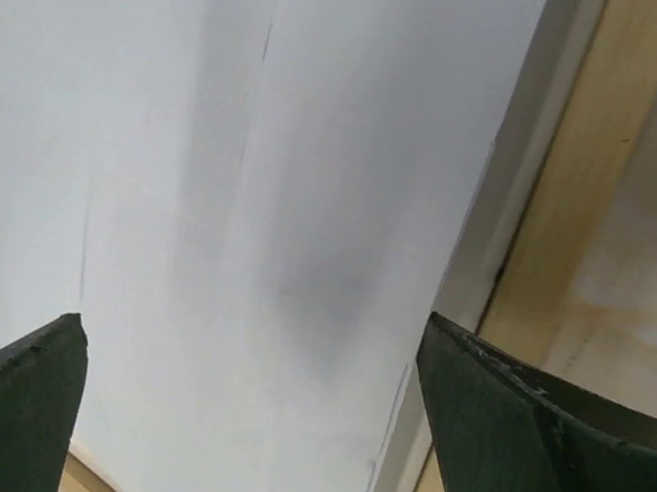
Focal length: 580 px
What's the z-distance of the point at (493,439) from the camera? About 10.3 centimetres
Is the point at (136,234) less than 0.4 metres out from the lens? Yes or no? Yes
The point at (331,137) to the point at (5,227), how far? About 19.9 centimetres
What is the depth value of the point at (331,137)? About 17.9 centimetres
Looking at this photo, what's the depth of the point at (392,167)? About 17.2 centimetres
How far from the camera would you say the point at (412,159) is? About 16.9 centimetres
